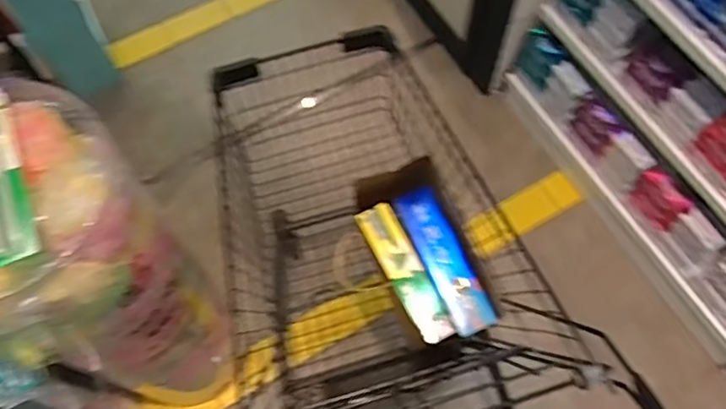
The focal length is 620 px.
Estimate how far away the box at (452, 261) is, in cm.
95.4
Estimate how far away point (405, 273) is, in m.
0.939
